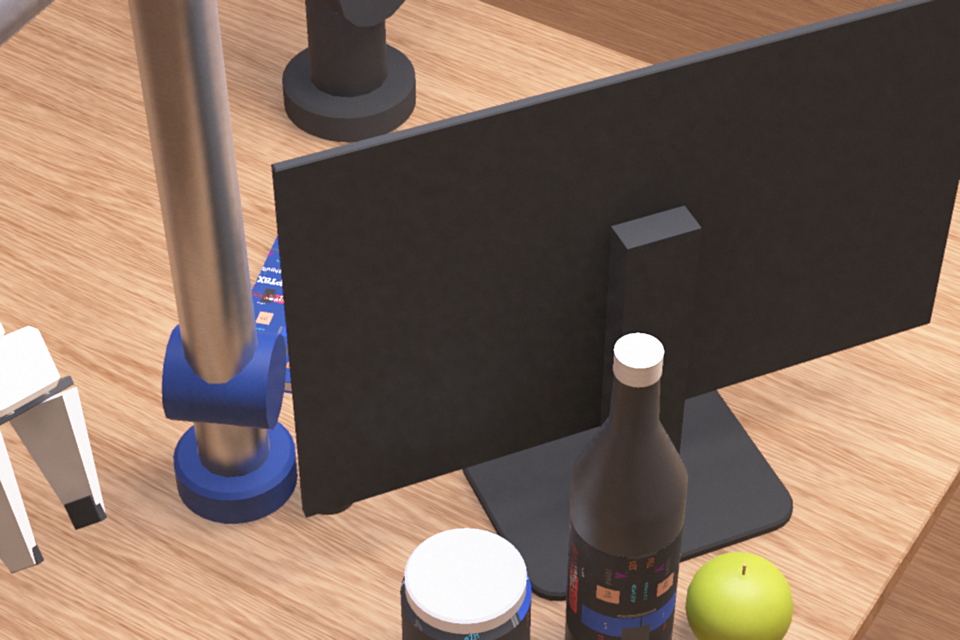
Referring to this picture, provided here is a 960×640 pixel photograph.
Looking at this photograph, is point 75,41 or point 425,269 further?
point 75,41

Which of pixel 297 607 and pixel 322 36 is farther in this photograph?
pixel 322 36

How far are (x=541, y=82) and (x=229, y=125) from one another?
0.673 m

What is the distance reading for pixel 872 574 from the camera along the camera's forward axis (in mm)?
1535

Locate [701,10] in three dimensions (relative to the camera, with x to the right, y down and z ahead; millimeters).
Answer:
(358, -501, 3352)

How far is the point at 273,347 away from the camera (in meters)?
1.497

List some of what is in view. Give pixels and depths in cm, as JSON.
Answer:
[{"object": "bottle", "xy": [627, 511], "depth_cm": 132.6}, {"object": "monitor", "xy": [603, 238], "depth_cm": 140.0}]

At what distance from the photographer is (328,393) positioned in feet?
4.566

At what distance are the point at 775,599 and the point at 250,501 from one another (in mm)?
398

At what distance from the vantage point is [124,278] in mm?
1771

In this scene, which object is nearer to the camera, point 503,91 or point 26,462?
point 26,462

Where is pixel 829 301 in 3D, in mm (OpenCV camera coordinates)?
(260, -14, 1542)

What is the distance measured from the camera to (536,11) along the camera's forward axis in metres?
3.350

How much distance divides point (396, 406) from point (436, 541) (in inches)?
3.80

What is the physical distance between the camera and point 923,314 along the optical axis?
1598 millimetres

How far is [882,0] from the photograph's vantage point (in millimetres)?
3372

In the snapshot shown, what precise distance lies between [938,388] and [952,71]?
1.104 ft

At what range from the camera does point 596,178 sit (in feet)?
4.462
